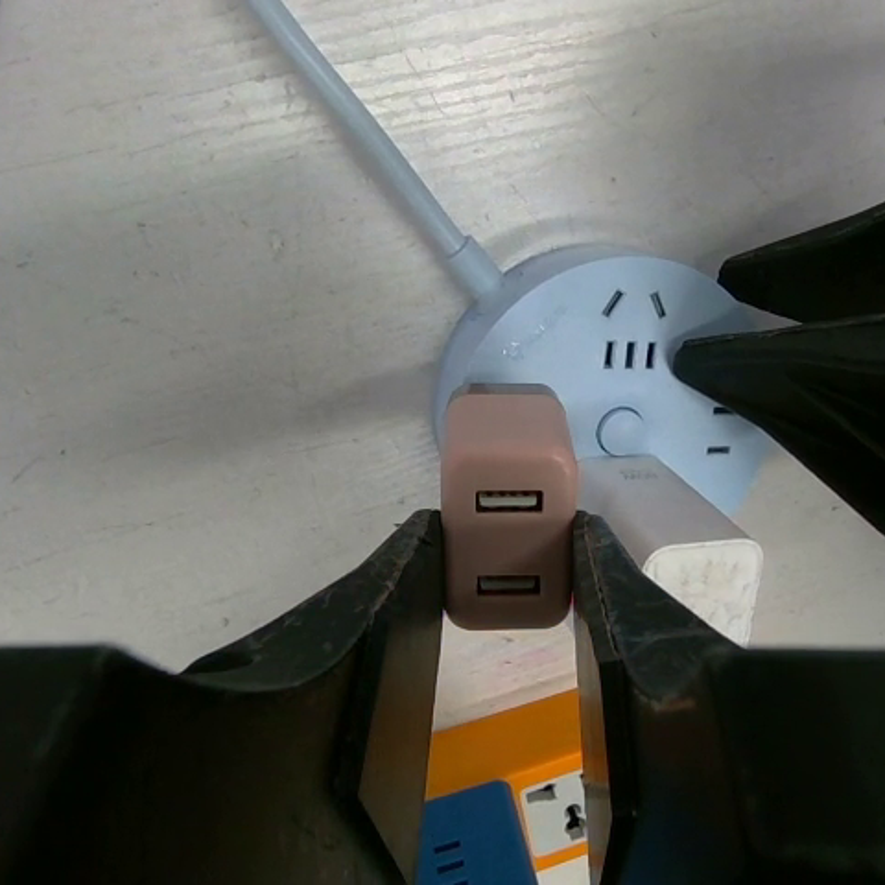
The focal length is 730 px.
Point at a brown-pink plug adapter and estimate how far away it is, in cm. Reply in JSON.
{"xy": [507, 460], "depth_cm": 13.2}
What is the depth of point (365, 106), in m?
0.191
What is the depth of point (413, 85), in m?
0.192
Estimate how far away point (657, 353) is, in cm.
20.7
